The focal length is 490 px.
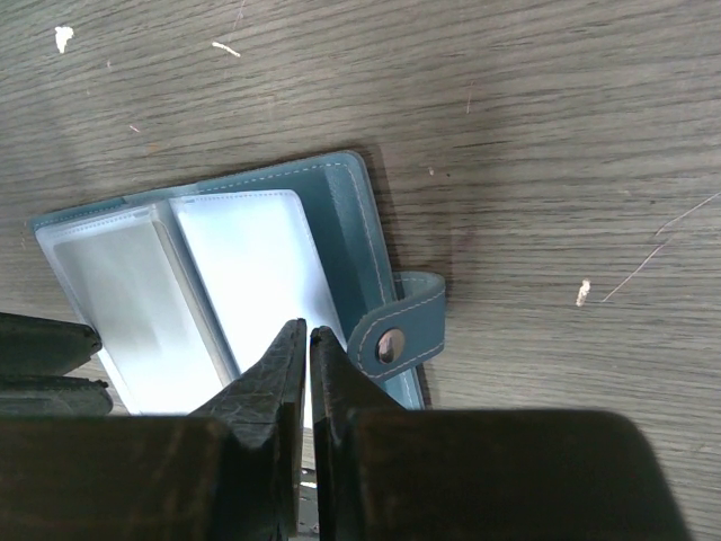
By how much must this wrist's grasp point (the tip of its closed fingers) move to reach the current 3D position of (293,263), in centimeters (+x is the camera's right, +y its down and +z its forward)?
(-0.5, -2.2, 0.8)

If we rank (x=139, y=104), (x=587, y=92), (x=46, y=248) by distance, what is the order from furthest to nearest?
1. (x=46, y=248)
2. (x=139, y=104)
3. (x=587, y=92)

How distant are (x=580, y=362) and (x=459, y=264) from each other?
0.046 metres

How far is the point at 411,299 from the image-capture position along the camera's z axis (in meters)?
0.140

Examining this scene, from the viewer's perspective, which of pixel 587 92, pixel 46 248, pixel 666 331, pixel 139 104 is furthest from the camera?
pixel 46 248

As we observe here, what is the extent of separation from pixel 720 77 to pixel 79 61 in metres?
0.181

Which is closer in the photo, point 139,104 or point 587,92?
point 587,92

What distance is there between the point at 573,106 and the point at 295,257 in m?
0.087

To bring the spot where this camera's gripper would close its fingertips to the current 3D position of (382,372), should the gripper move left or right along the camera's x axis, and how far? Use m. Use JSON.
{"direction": "right", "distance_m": 0.022}

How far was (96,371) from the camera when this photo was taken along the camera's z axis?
230 mm

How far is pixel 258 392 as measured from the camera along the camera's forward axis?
8.9 cm

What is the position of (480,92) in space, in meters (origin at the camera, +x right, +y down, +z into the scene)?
(0.030, -0.044, 0.125)

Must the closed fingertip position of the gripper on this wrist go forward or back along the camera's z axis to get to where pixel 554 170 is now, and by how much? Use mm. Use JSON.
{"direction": "back", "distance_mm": 20}

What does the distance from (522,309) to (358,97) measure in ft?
0.254

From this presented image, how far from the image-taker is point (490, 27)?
11.8 cm

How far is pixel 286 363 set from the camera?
0.107 m

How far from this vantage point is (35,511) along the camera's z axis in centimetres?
2.8

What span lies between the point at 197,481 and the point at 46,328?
18.3 cm

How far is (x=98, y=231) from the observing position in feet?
0.547

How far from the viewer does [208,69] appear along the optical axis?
0.475ft

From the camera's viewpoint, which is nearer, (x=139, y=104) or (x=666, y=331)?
(x=666, y=331)

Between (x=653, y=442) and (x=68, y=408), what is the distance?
0.189 metres

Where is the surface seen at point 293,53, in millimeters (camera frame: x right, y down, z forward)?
(-19, -60, 135)

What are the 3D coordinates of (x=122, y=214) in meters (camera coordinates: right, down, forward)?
(-0.083, -0.019, 0.162)

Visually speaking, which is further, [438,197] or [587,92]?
[438,197]

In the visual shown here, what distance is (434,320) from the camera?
0.476ft

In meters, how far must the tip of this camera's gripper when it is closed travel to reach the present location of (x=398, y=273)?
0.035
